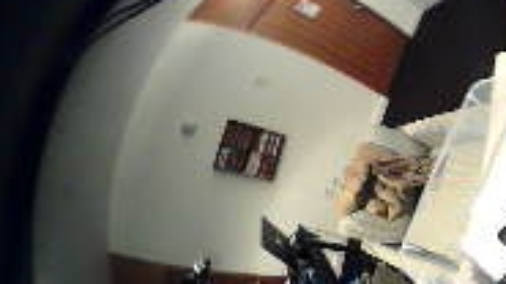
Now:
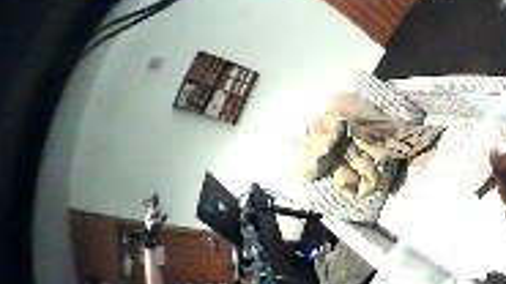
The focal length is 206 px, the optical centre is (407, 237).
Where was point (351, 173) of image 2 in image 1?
[380, 203]
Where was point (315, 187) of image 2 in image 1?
[354, 217]
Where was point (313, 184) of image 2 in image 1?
[351, 216]
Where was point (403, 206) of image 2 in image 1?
[425, 223]
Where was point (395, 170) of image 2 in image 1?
[414, 196]
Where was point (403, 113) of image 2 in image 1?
[412, 150]
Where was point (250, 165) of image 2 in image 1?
[291, 212]
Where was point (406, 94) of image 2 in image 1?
[412, 135]
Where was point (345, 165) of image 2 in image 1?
[375, 197]
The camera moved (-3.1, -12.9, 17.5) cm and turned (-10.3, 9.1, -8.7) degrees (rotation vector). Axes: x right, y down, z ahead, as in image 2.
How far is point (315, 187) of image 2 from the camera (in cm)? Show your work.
Match in image 1: (354, 217)
Lens distortion: too large to triangulate
Estimated depth ≈ 76.6 cm
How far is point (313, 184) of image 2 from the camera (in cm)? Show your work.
Match in image 1: (351, 216)
Lens distortion: too large to triangulate
Estimated depth ≈ 74.5 cm
